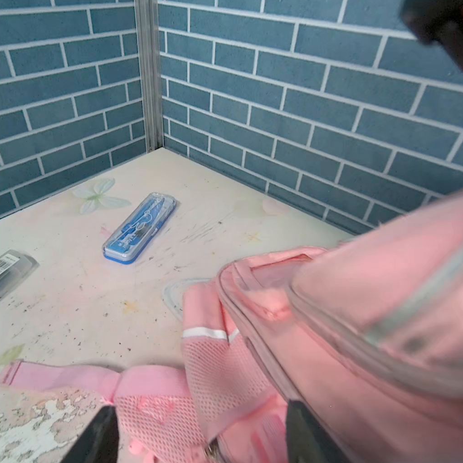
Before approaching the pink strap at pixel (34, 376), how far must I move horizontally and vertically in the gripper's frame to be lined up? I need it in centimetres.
Left by 16.7 cm and down by 17.2 cm.

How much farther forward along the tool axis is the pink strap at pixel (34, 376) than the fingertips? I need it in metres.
0.166 m.

